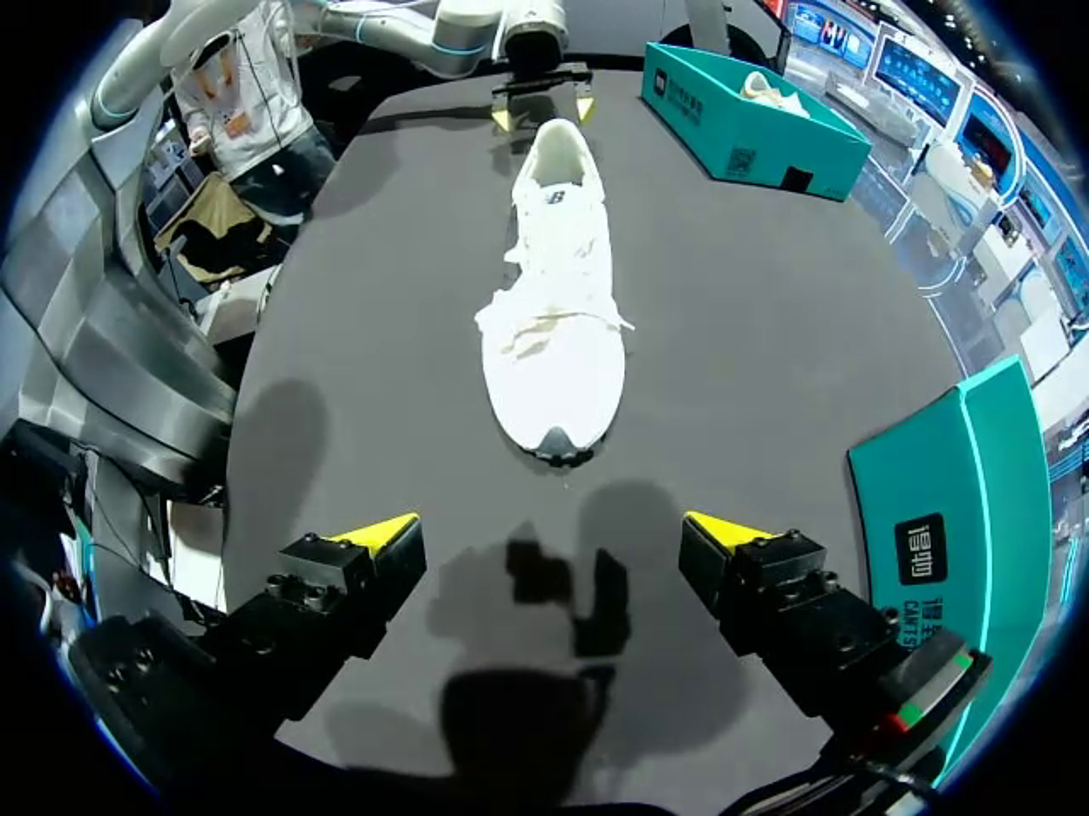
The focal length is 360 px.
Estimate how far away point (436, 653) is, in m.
0.20
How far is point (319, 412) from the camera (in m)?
0.28
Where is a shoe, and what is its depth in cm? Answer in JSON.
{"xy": [550, 330], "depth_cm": 23.6}
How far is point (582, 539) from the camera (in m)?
0.24
